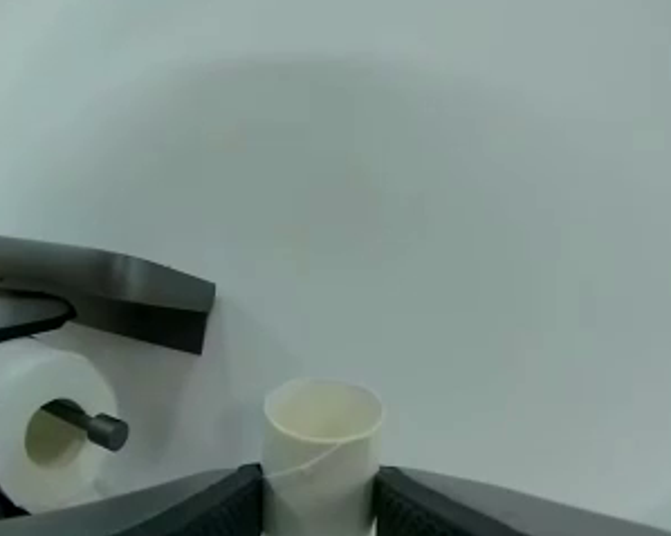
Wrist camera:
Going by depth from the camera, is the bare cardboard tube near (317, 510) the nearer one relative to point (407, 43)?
Yes
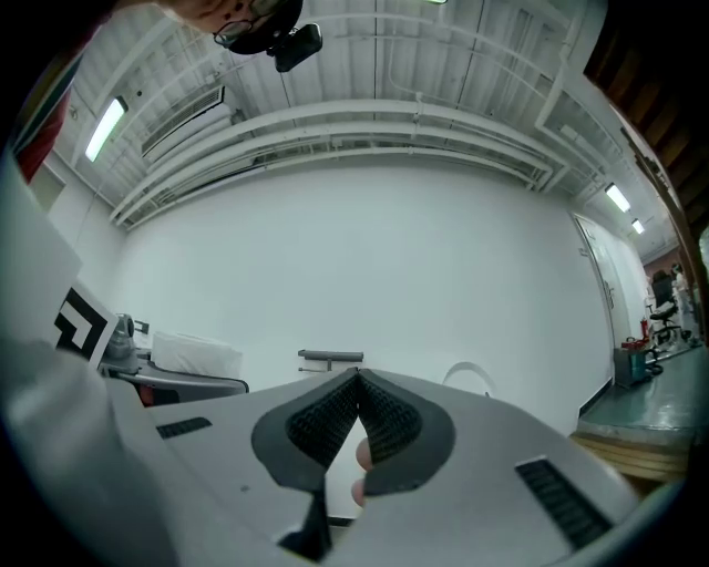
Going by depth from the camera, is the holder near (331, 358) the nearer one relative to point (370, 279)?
Yes
